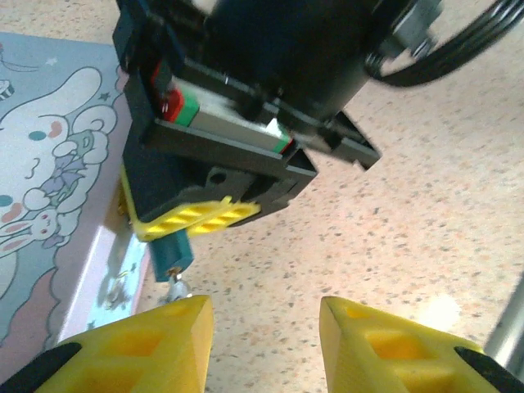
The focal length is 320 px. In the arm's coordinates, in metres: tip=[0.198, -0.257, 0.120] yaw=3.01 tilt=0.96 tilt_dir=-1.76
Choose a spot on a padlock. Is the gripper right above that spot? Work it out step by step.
Padlock: at (169, 255)
Spot straight below the gripper: (252, 338)
Error right in the picture ≈ -0.041 m
Error up in the picture ≈ 0.031 m
Picture right, in the arm's axes = (cos(yaw), sin(yaw)) = (cos(3.01), sin(3.01)) = (-0.991, 0.131)
Picture up, in the arm's axes = (-sin(yaw), cos(yaw)) = (-0.131, -0.991)
Move = error right × picture right + error up × picture up = -0.041 × (-0.991, 0.131) + 0.031 × (-0.131, -0.991) = (0.037, -0.036) m
Goal = tip + move = (0.198, -0.257) + (0.037, -0.036) = (0.235, -0.293) m
Length of the move = √(0.037² + (-0.036)²) = 0.052 m
Lined up (within 0.02 m)? 0.052 ≥ 0.02, so no
